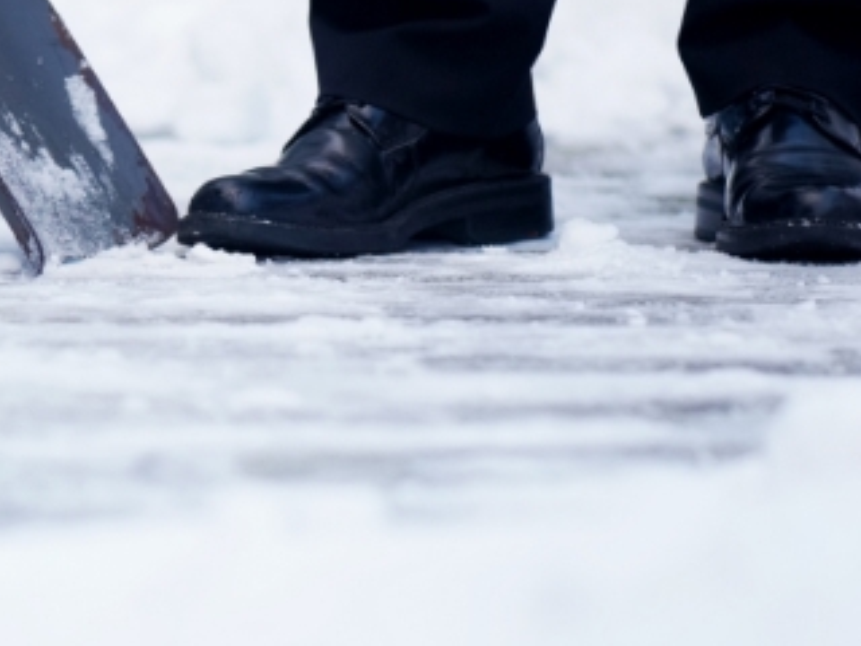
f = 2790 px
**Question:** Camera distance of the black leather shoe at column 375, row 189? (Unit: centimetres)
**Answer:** ~203.7 cm.

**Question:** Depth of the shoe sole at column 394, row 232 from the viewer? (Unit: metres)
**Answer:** ~2.038 m.

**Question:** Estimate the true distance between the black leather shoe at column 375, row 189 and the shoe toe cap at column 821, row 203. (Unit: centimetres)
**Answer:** ~31.9 cm.

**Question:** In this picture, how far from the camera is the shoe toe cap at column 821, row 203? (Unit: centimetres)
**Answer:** ~196.4 cm.

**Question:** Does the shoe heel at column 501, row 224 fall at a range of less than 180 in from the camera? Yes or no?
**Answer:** Yes.

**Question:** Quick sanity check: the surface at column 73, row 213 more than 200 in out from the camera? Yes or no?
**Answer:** No.

